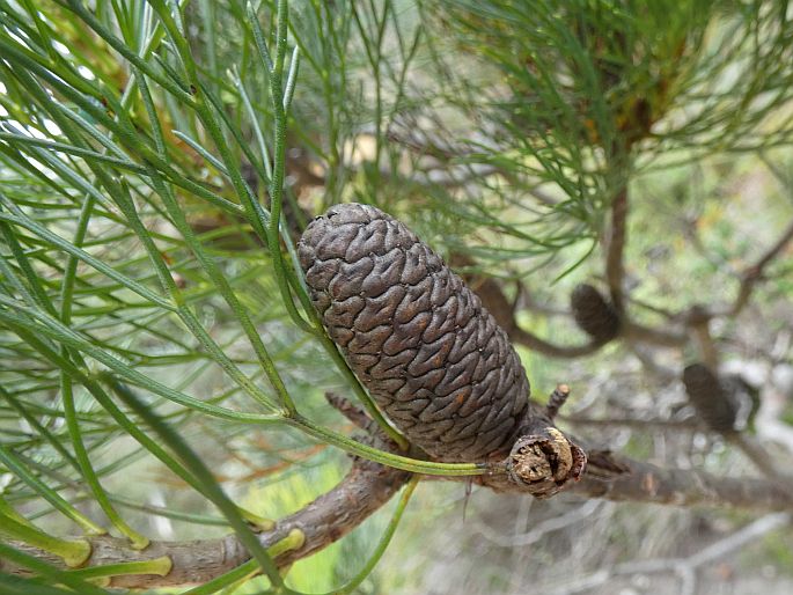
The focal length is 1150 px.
* **Distance (the branch node located at (545, 462), the pine cone located at (415, 336)):** 0.9 inches
* **lens-to-spot at (462, 367) distance:** 5.8 inches
* **proximity winner the spot at (350, 338) vs the spot at (672, 1):** the spot at (350, 338)
* **camera-to-pine cone located at (415, 336) distance:** 5.7 inches
* **the branch node located at (545, 462) depth:** 5.8 inches
* **the spot at (456, 302) z distance from camera:** 5.8 inches
